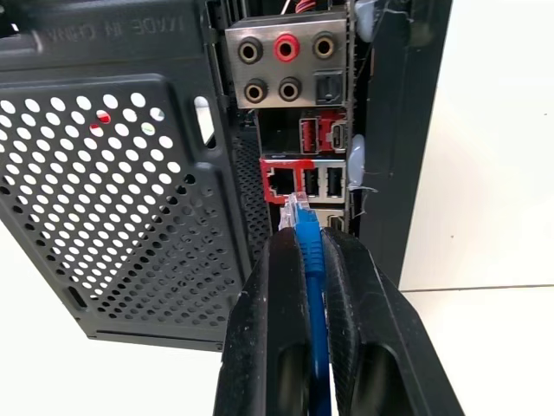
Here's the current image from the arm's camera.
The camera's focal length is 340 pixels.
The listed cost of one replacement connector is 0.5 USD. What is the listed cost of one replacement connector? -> 0.5 USD
The spot at (281, 181) — depth? (in m) -> 0.136m.
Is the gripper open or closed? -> The gripper is closed around the blue cable.
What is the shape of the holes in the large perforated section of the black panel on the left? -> Round
Is the point at (420, 141) more remote from the camera than the point at (181, 345)? True or false? -> False.
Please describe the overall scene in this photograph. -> A black gripper holds a blue cable with a clear plastic connector near the rear ports of a computer. A black panel with many holes stands to the left of the ports, and one of the port openings has a red border. The surroundings are mostly white.
